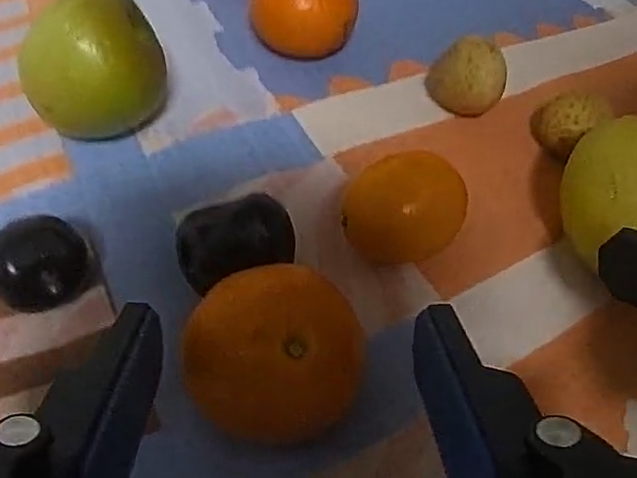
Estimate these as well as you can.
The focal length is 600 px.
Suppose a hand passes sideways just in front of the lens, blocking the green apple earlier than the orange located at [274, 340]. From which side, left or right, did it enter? Left
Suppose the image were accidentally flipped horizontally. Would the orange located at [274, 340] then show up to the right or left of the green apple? Left
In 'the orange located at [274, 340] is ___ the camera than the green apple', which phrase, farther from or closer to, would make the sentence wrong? Farther from
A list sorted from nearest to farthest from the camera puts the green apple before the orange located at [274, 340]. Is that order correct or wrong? Wrong
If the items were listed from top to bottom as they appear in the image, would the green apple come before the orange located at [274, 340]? Yes
